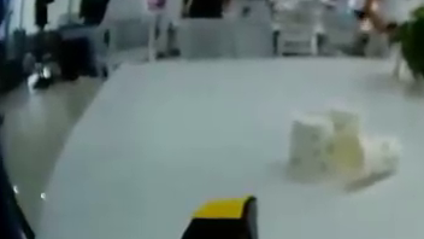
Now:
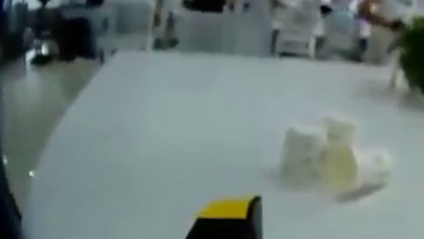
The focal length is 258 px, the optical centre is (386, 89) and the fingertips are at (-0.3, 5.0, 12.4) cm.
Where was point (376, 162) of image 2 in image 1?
[383, 149]
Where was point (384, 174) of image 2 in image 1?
[392, 161]
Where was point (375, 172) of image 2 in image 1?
[382, 159]
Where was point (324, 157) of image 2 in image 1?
[332, 148]
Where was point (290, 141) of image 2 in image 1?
[297, 134]
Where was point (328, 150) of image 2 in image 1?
[335, 141]
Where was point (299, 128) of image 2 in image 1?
[304, 120]
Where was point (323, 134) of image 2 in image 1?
[329, 125]
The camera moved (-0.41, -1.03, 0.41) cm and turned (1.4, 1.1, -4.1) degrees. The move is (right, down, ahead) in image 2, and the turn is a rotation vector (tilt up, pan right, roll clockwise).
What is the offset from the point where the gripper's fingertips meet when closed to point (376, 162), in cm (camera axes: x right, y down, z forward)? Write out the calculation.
Same point in image 1: (383, 149)
Lens distortion: small
Corrected for the turn = (383, 149) rotated by (-1.4, -1.1, 4.1) degrees = (373, 155)
Shift in y = 155 - 162 = -7 px, too small to triangulate
Estimated depth ≈ 34.3 cm
Right of the camera ≈ -1.3 cm
Down from the camera ≈ 10.0 cm
From the fingertips = (right, down, depth) - fingertips = (-1.3, 10.0, 34.3) - (-0.3, 5.0, 12.4) = (-1.0, 5.0, 21.9) cm
If I closed now, would that point be between the fingertips? no
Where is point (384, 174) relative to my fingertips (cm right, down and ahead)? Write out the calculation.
Same point in image 1: (392, 161)
Lens distortion: small
Corrected for the turn = (392, 161) rotated by (-1.4, -1.1, 4.1) degrees = (382, 168)
Shift in y = 168 - 174 = -6 px, too small to triangulate
Estimated depth ≈ 35.7 cm
Right of the camera ≈ -0.2 cm
Down from the camera ≈ 12.2 cm
From the fingertips = (right, down, depth) - fingertips = (-0.2, 12.2, 35.7) - (-0.3, 5.0, 12.4) = (0.1, 7.2, 23.3) cm
If I closed now, would that point be between the fingertips? no
